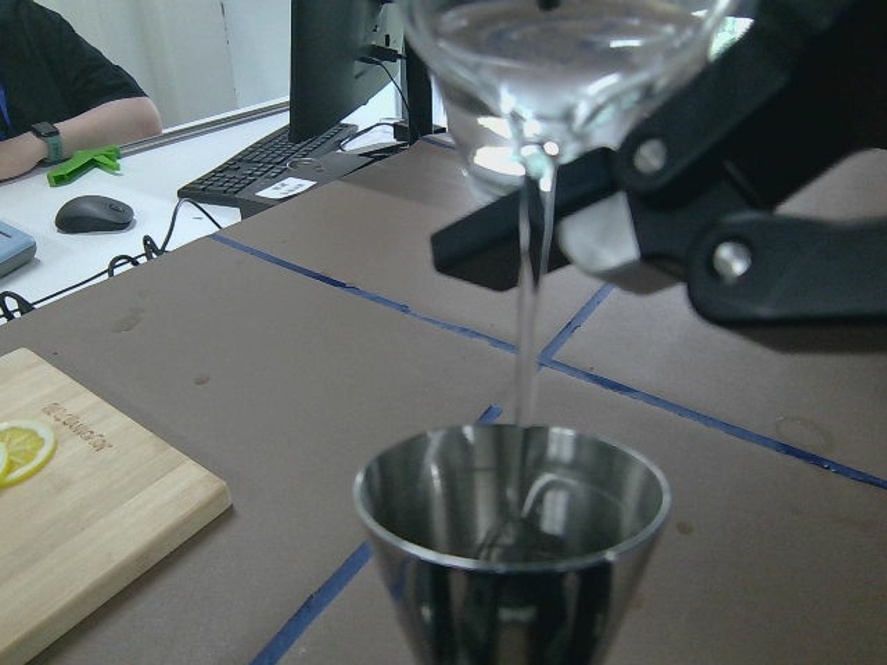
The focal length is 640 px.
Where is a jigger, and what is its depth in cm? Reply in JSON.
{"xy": [494, 582], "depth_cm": 12.7}
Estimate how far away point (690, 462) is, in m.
0.42
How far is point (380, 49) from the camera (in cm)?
102.9
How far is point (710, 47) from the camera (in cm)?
9.2
